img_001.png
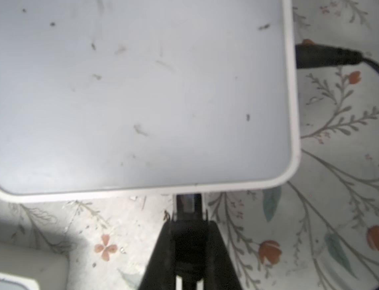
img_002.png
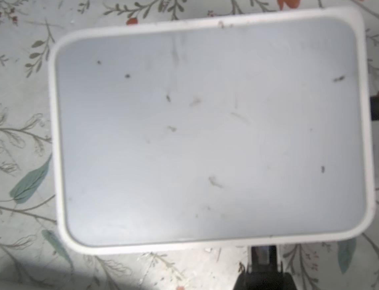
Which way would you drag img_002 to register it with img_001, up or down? up
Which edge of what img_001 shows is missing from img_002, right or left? right
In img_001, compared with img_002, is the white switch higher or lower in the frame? higher
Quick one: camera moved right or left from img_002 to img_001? right
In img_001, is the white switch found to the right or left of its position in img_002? left
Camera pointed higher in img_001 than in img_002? no
